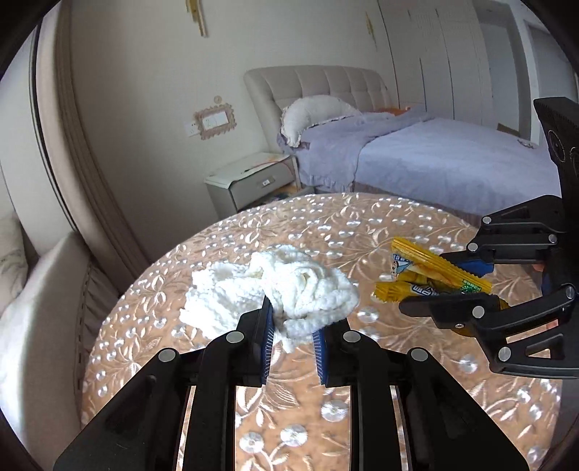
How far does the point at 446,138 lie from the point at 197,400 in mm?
1517

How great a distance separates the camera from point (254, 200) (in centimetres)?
122.3

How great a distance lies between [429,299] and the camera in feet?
0.33

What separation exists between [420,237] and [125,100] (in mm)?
1472

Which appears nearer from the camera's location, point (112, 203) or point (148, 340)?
point (148, 340)

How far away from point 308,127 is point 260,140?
0.38 m

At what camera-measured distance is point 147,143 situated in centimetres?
100.5

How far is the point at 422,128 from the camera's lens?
1222 mm

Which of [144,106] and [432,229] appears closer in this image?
[432,229]

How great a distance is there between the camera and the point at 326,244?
1.257 feet

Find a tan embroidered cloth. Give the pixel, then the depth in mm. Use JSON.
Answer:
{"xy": [362, 232], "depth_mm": 387}

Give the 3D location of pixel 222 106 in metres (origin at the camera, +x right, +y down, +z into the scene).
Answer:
(-0.446, -0.892, 1.224)

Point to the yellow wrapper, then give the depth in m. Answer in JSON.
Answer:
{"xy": [434, 275], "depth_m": 0.104}

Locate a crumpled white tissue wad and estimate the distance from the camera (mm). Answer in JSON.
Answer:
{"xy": [282, 286], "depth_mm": 96}

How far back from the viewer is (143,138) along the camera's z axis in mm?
978

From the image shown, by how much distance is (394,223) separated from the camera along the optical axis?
389 millimetres

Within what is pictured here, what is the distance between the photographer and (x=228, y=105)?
124.5cm

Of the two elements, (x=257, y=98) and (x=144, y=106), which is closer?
(x=144, y=106)

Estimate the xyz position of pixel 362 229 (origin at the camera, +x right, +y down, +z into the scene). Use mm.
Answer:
(133, -24, 395)

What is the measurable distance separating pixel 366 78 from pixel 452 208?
201.4cm

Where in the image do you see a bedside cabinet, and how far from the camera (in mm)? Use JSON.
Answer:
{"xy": [250, 181], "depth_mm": 1165}
